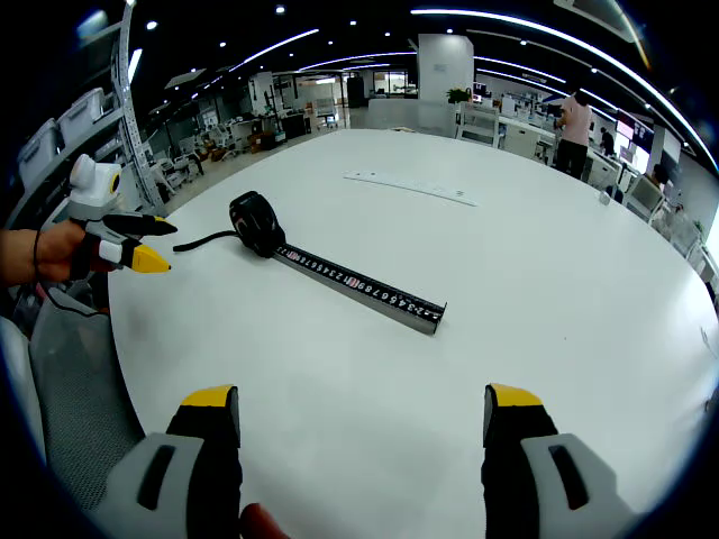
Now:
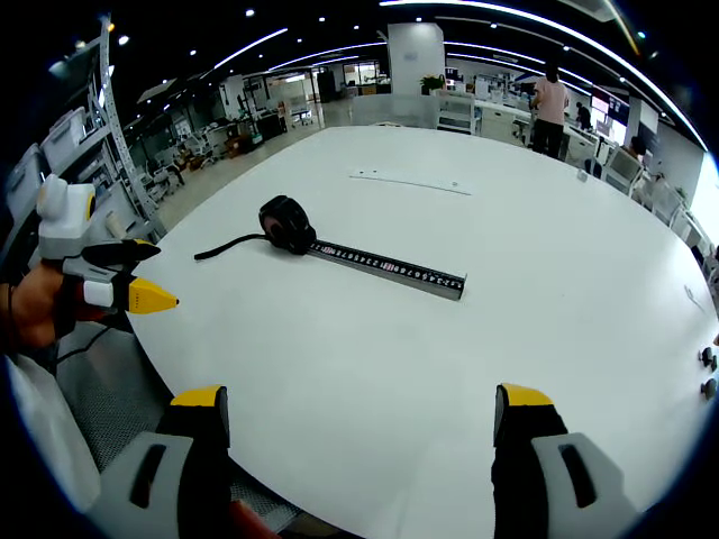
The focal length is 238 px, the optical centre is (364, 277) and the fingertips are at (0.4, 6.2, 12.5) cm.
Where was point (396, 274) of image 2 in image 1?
[359, 293]
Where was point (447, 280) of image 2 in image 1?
[421, 307]
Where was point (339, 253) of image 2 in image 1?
[304, 260]
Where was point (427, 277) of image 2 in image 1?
[396, 301]
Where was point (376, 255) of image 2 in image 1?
[342, 267]
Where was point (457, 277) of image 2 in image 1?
[434, 306]
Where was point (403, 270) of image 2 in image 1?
[369, 288]
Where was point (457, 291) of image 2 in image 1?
[432, 323]
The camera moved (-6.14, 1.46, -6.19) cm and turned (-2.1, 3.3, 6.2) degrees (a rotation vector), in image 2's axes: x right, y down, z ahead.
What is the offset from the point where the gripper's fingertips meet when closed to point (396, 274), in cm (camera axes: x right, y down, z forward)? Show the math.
Same point in image 1: (359, 293)
Lens distortion: small
Without the rotation = (359, 293) rotated by (2.1, -3.3, -6.2) degrees = (347, 285)
Shift in x = 347 - 396 = -49 px
Pixels from centre = 347 - 364 = -17 px
Depth = (focal length · move right - pixels from centre · move ahead) / shift = (238 · (-6.14) - (-17) · (-6.19)) / (-49) = (-1461.32 - 105.23) / (-49) = -1566.55 / (-49) = 32.0 cm
Right of the camera = (x - centre x) · depth / focal length = (396 - 364) · 32.0 / 238 = 4.3 cm
Down from the camera = (y - centre y) · depth / focal length = (274 - 277) · 32.0 / 238 = -0.4 cm
Offset = (right, down, depth) - fingertips = (4.3, -0.4, 32.0) - (0.4, 6.2, 12.5) = (3.9, -6.6, 19.5) cm
Between the fingers? no
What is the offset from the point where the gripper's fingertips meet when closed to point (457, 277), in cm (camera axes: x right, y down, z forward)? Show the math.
Same point in image 1: (434, 306)
Lens distortion: too large to triangulate
Depth by eye ≈ 28.6 cm
Right of the camera ≈ 11.9 cm
Down from the camera ≈ 0.0 cm
Offset = (right, down, depth) - fingertips = (11.9, 0.0, 28.6) - (0.4, 6.2, 12.5) = (11.5, -6.2, 16.1) cm
Between the fingers? no
